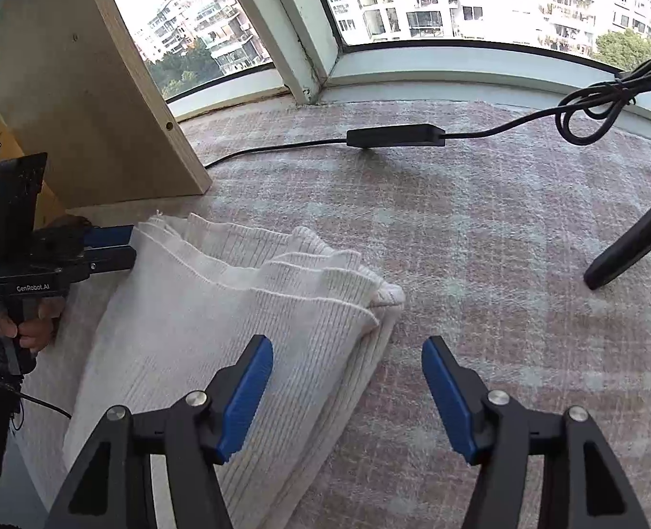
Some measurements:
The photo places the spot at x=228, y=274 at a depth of 18 centimetres.
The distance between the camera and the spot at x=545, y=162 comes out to 14 centimetres.
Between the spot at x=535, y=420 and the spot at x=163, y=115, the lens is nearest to the spot at x=535, y=420.
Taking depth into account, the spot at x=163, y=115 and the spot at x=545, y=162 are 28 centimetres apart.
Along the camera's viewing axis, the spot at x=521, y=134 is 15 centimetres out.
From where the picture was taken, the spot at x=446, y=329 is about 13 centimetres away.
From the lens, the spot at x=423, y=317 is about 14 centimetres away.
